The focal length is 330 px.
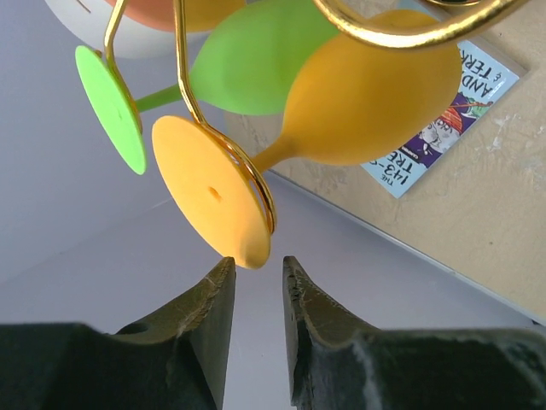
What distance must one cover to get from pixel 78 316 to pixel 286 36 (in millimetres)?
503

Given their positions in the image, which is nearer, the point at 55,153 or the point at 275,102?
the point at 275,102

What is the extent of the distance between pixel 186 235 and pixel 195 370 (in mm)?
577

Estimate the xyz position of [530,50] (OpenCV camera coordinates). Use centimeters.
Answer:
(21.5, -13.3, 27.9)

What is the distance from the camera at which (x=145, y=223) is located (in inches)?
26.07

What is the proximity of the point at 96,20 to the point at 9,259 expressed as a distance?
44.0cm

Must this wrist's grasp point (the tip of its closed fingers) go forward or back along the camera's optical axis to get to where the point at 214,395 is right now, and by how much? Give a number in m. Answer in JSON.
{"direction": "back", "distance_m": 0.056}

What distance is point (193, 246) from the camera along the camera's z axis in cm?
60.2

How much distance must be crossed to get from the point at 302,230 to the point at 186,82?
50.3 centimetres

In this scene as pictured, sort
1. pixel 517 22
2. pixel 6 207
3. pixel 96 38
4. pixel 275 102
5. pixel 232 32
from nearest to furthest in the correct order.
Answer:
pixel 232 32, pixel 275 102, pixel 517 22, pixel 96 38, pixel 6 207

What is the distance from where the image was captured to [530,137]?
1.017ft

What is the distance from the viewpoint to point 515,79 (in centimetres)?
28.0

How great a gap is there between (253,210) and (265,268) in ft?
1.447

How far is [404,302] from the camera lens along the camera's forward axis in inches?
18.69

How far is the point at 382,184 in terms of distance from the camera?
447mm

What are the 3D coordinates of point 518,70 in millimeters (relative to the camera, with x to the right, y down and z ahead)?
(208, -118, 283)

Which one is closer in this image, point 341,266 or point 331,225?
point 341,266

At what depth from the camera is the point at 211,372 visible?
0.088 m

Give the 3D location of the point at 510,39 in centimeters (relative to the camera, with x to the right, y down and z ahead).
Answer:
(20.2, -14.5, 28.4)

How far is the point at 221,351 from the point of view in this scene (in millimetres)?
104

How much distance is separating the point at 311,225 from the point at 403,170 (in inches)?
9.41

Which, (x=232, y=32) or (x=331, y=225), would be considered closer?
(x=232, y=32)

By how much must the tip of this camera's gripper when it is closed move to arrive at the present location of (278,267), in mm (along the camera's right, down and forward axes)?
(10, 74, 399)

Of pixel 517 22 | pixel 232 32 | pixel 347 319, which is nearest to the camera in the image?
pixel 347 319

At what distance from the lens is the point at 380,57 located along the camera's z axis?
16.0cm

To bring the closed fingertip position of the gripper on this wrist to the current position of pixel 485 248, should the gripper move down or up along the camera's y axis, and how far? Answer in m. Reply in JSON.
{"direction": "down", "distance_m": 0.024}

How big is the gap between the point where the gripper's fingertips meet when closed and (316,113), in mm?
79
